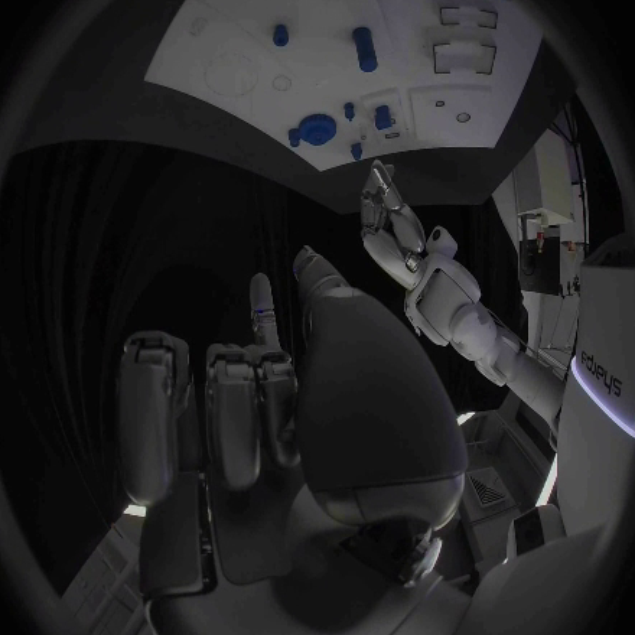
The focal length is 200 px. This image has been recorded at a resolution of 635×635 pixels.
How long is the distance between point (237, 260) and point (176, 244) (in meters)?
0.267

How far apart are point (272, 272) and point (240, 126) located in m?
0.693

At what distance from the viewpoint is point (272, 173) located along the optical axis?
430mm

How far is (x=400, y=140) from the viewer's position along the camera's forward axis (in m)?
0.284

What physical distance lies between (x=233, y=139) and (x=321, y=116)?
15.7 centimetres

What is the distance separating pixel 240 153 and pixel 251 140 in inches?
1.96

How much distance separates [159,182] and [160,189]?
0.024 metres

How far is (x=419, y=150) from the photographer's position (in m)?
0.314

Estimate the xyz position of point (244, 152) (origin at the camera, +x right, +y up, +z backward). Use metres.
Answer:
(-0.141, 0.266, -0.318)

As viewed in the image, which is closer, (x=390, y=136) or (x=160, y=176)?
(x=390, y=136)

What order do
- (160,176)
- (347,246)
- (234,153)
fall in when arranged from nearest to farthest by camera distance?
(234,153) < (160,176) < (347,246)

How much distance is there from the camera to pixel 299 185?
0.524m

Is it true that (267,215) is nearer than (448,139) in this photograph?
No

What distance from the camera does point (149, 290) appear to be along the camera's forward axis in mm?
581

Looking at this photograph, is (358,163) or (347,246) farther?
(347,246)

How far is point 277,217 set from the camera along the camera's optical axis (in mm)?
876

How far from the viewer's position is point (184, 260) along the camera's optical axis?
0.644m

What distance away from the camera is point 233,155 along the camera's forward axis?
12.46 inches

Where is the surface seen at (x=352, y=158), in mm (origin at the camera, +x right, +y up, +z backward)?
(81, 282, -372)

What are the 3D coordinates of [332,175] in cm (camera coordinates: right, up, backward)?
(4.3, 30.2, -46.5)

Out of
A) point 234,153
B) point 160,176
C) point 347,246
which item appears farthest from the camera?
point 347,246

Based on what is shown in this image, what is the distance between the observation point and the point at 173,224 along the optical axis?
1.933ft

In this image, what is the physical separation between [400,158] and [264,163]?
30.3 cm
